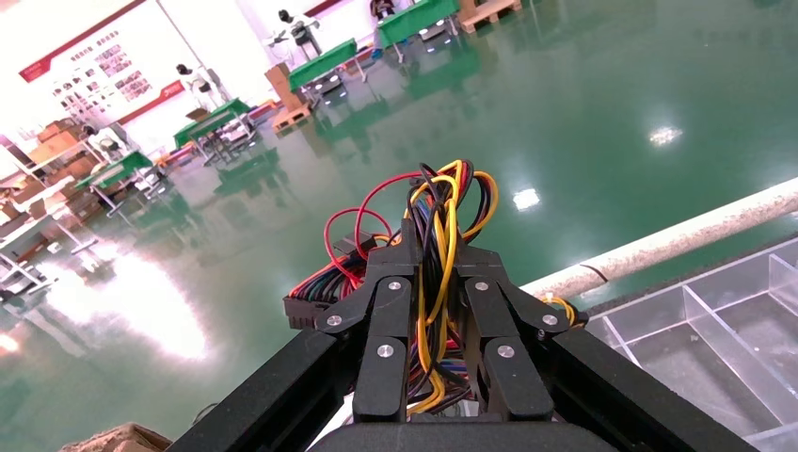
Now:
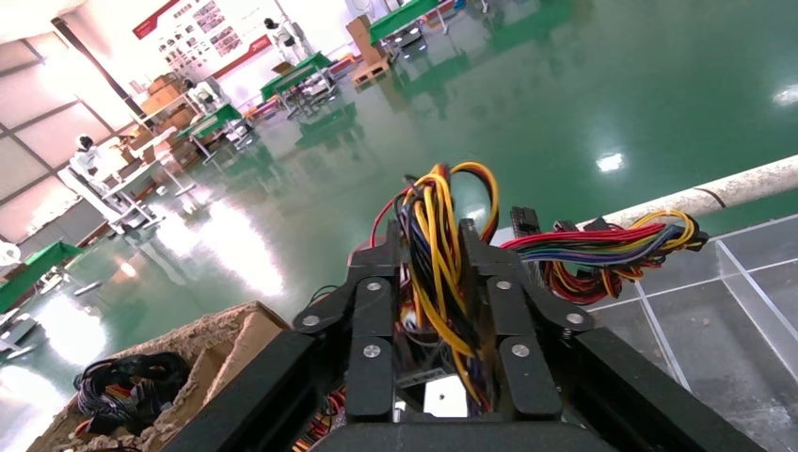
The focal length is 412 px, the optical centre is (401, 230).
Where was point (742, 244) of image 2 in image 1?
[623, 318]
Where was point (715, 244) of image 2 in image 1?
[602, 319]
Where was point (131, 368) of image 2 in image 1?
out of view
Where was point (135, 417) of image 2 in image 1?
out of view
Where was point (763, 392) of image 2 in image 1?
out of view
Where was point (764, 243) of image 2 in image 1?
[643, 314]
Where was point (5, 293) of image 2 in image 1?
out of view
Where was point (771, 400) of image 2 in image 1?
out of view
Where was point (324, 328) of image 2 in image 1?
on the gripper
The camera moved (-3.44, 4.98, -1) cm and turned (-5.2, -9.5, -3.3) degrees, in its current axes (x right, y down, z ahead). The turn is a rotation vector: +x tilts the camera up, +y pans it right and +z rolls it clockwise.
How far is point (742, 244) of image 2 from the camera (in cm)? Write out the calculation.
Match in image 1: (623, 318)
Lens distortion: small
Corrected for the turn = (623, 318) rotated by (5.2, 9.5, 3.3) degrees = (710, 303)
Parallax in y = 303 − 244 = 59 px
Pixels from centre = 303 − 230 = 73 px
Depth = (focal length × move down − pixels from centre × move ahead) / parallax = (412 × 4.98 − 73 × (-1)) / 59 = (2051.76 − (-73)) / 59 = 2124.76 / 59 = 36.0 cm
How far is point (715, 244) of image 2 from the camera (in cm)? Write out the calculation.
Match in image 1: (602, 319)
Lens distortion: small
Corrected for the turn = (602, 319) rotated by (5.2, 9.5, 3.3) degrees = (685, 302)
Parallax in y = 302 − 244 = 58 px
Pixels from centre = 302 − 230 = 72 px
Depth = (focal length × move down − pixels from centre × move ahead) / parallax = (412 × 4.98 − 72 × (-1)) / 58 = (2051.76 − (-72)) / 58 = 2123.76 / 58 = 36.6 cm
